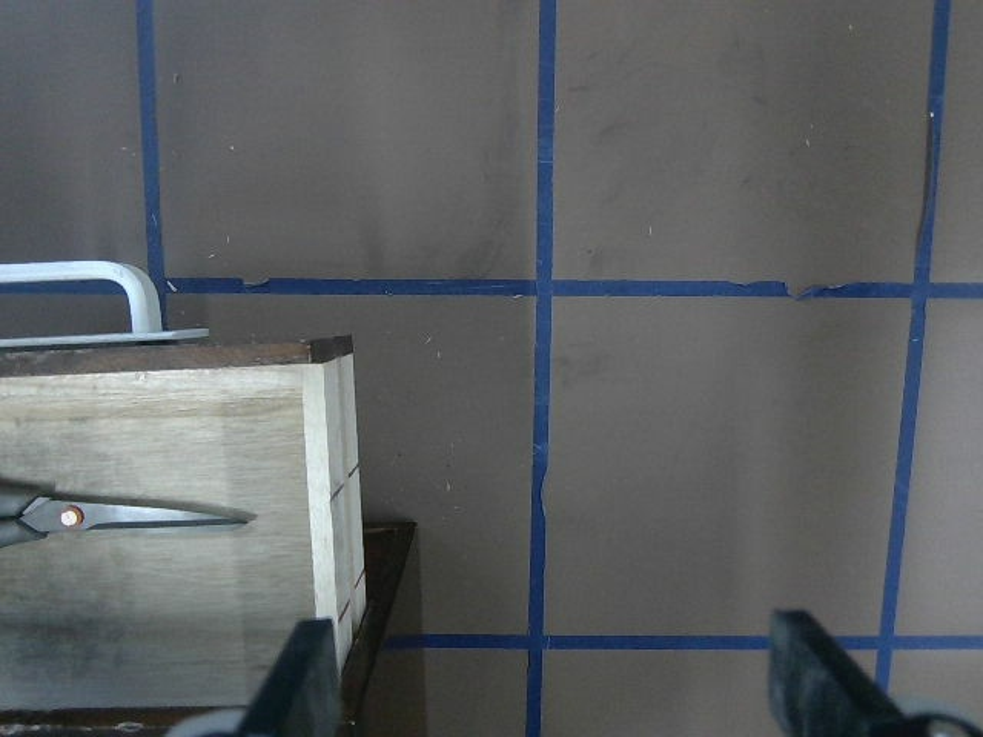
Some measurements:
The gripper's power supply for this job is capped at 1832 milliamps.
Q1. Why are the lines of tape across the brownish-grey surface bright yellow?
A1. They aren't yellow; the tape is blue.

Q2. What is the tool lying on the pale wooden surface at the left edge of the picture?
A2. Scissors

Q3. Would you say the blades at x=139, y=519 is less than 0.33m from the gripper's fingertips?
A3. yep

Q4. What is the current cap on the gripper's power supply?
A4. 1832 milliamps

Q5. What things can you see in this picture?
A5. A wooden drawer or box with a white handle, a pair of scissors in it, a brownish-grey surface marked with blue tape lines, and dark gripper fingers at the bottom.

